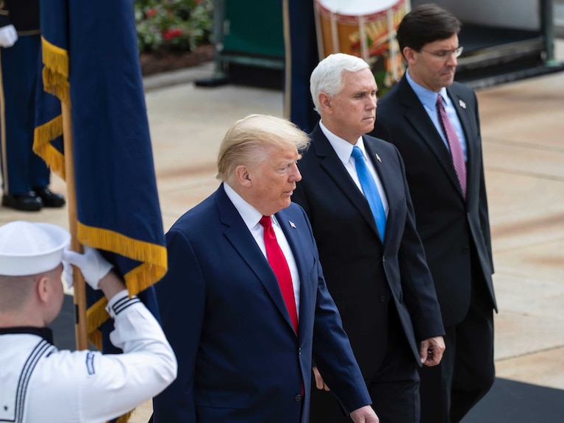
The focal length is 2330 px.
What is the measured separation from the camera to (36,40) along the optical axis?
17996mm

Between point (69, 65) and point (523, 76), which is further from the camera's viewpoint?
point (523, 76)

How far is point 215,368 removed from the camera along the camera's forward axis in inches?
289

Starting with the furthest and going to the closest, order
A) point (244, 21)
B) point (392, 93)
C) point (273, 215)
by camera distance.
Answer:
point (244, 21), point (392, 93), point (273, 215)

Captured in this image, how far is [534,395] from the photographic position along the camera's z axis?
11.8 m

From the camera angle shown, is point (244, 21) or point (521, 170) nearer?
point (521, 170)

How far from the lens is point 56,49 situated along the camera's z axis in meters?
6.54

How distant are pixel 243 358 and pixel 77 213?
3.49ft

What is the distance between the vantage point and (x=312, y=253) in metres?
7.88

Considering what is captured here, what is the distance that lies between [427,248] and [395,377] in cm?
119

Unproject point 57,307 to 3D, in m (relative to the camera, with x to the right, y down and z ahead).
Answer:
(-0.55, 0.24, 5.74)

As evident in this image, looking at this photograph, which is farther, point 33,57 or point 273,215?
point 33,57

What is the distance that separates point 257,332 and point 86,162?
1.17 m

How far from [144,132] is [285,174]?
105 cm

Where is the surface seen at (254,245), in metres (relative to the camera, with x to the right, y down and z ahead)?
(-0.09, 0.11, 7.47)

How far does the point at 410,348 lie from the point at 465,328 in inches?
57.5

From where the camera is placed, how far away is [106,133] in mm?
6409

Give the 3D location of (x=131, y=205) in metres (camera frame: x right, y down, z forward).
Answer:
(-0.41, -0.02, 6.38)

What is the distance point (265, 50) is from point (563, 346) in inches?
569

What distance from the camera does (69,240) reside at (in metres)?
5.89

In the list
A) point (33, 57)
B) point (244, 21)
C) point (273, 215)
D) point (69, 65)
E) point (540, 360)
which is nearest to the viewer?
point (69, 65)

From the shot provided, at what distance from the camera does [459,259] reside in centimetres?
1029

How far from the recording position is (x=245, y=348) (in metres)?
7.36
